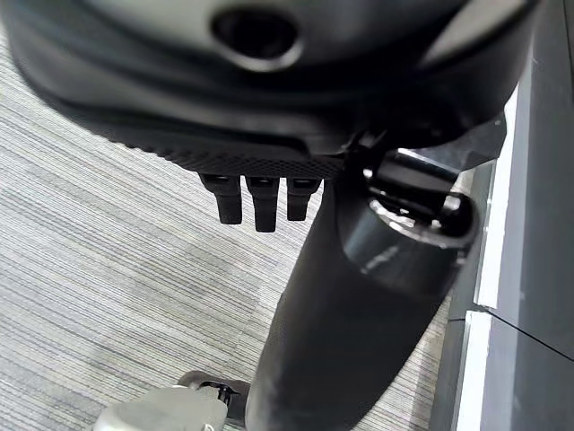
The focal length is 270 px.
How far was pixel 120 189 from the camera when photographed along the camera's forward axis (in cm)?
54.7

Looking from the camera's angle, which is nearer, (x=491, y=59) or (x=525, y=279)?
(x=491, y=59)

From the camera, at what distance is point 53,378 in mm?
432

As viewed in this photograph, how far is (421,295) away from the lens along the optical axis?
0.072 meters

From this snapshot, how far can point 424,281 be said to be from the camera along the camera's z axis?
0.234ft

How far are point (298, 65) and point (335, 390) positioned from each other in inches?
3.77

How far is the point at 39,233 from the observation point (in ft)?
1.591

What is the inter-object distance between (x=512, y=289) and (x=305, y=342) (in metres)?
0.665

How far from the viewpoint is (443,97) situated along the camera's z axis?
68mm

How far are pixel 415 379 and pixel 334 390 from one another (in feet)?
2.118

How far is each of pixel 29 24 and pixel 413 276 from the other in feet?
0.337

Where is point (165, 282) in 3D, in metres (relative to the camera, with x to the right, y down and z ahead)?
(-0.258, 0.109, 0.523)

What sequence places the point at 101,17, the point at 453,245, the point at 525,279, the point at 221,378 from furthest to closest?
1. the point at 525,279
2. the point at 221,378
3. the point at 453,245
4. the point at 101,17

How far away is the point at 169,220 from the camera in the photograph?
21.91 inches

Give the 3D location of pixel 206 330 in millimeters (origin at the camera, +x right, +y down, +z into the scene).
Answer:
(-178, 201, 519)

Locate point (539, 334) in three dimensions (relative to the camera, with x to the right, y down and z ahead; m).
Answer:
(0.488, 0.221, 0.548)

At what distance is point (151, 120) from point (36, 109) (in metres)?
0.720

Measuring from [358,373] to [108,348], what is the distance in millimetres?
544

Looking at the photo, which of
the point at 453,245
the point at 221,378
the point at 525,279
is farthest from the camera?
the point at 525,279

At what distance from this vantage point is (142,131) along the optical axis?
68mm

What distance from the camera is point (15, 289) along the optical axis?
1.477 ft

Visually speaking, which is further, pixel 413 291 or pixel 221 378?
pixel 221 378

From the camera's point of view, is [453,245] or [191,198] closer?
[453,245]
